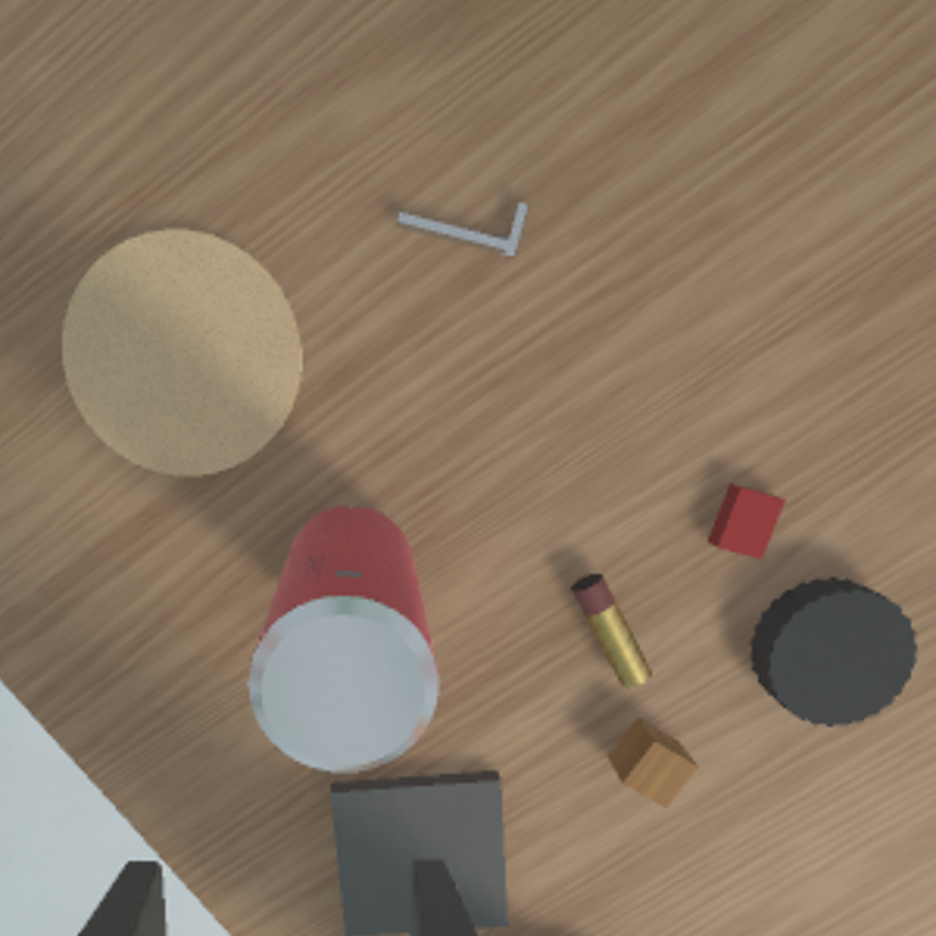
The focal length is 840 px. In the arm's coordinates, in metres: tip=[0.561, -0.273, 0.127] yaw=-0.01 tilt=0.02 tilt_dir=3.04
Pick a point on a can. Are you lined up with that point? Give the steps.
Can: at (344, 647)
Going straight down, the gripper lands at: (318, 674)
Gap right in the picture ≈ 0.007 m
Gap up in the picture ≈ 0.008 m
Picture right, in the arm's axes = (cos(yaw), sin(yaw)) = (cos(-0.01), sin(-0.01)) = (1.000, -0.010)
Picture up, in the arm's axes = (-sin(yaw), cos(yaw)) = (0.010, 1.000)
Move = gap right × picture right + gap up × picture up = 0.007 × (1.000, -0.010) + 0.008 × (0.010, 1.000) = (0.007, 0.008) m
New position = tip + move = (0.561, -0.273) + (0.007, 0.008) = (0.568, -0.265) m
Distance to move = √(0.007² + 0.008²) = 0.011 m
Lined up (within 0.02 m)? 0.011 < 0.02, so yes
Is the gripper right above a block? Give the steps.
Block: at (747, 522)
Going straight down, the gripper lands at: (318, 674)
Gap right in the picture ≈ 0.169 m
Gap up in the picture ≈ 0.016 m
Picture right, in the arm's axes = (cos(yaw), sin(yaw)) = (cos(-0.01), sin(-0.01)) = (1.000, -0.010)
Picture up, in the arm's axes = (-sin(yaw), cos(yaw)) = (0.010, 1.000)
Move = gap right × picture right + gap up × picture up = 0.169 × (1.000, -0.010) + 0.016 × (0.010, 1.000) = (0.169, 0.014) m
New position = tip + move = (0.561, -0.273) + (0.169, 0.014) = (0.730, -0.259) m
Distance to move = √(0.169² + 0.014²) = 0.170 m
Lined up (within 0.02 m)? 0.170 ≥ 0.02, so no
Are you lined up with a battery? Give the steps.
Battery: at (613, 631)
Going straight down, the gripper lands at: (318, 674)
Gap right in the picture ≈ 0.116 m
Gap up in the picture ≈ -0.030 m, after correcting for the viewing angle (in raw pixels, the point is above the landing spot)
Picture right, in the arm's axes = (cos(yaw), sin(yaw)) = (cos(-0.01), sin(-0.01)) = (1.000, -0.010)
Picture up, in the arm's axes = (-sin(yaw), cos(yaw)) = (0.010, 1.000)
Move = gap right × picture right + gap up × picture up = 0.116 × (1.000, -0.010) + (-0.030) × (0.010, 1.000) = (0.116, -0.031) m
New position = tip + move = (0.561, -0.273) + (0.116, -0.031) = (0.677, -0.304) m
Distance to move = √(0.116² + (-0.031)²) = 0.120 m
Lined up (within 0.02 m)? 0.120 ≥ 0.02, so no
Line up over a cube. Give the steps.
Cube: at (653, 762)
Going straight down, the gripper lands at: (318, 674)
Gap right in the picture ≈ 0.136 m
Gap up in the picture ≈ -0.086 m
Picture right, in the arm's axes = (cos(yaw), sin(yaw)) = (cos(-0.01), sin(-0.01)) = (1.000, -0.010)
Picture up, in the arm's axes = (-sin(yaw), cos(yaw)) = (0.010, 1.000)
Move = gap right × picture right + gap up × picture up = 0.136 × (1.000, -0.010) + (-0.086) × (0.010, 1.000) = (0.135, -0.087) m
New position = tip + move = (0.561, -0.273) + (0.135, -0.087) = (0.696, -0.360) m
Distance to move = √(0.135² + (-0.087)²) = 0.161 m
Lined up before the move (within 0.02 m)? 0.161 ≥ 0.02, so no
